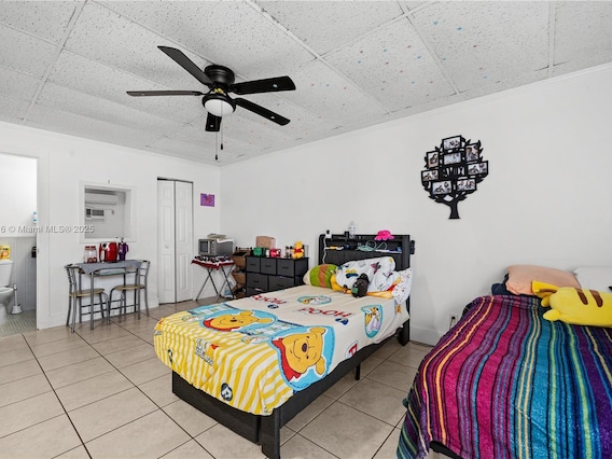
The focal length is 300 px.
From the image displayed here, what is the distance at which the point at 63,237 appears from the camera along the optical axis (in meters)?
4.12

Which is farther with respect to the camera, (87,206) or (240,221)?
(240,221)

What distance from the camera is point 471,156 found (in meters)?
3.18

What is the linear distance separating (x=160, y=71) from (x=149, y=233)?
3.13 m

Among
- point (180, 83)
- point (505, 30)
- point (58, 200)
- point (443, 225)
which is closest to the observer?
point (505, 30)

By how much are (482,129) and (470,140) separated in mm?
143

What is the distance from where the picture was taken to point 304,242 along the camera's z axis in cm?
461

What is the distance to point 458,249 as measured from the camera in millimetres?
3282

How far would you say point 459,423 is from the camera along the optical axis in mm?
1235

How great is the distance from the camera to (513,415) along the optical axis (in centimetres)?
113

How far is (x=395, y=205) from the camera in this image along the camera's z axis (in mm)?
3725

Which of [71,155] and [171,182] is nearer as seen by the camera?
[71,155]

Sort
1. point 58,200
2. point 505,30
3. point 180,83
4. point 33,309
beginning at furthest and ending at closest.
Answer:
1. point 33,309
2. point 58,200
3. point 180,83
4. point 505,30

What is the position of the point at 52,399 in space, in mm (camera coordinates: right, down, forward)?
(-1998, 1337, 2293)

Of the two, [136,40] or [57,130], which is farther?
[57,130]

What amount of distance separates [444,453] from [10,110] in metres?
5.02

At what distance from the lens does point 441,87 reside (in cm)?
291

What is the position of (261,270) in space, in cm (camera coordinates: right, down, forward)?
(-69, 64, 457)

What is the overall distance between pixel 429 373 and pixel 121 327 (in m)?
4.17

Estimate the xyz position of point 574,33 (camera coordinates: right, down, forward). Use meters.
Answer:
(1.93, -1.40, 2.16)

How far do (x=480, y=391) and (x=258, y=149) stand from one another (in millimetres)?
4453

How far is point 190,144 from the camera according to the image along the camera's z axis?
15.2ft

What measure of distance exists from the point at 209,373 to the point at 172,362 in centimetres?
47
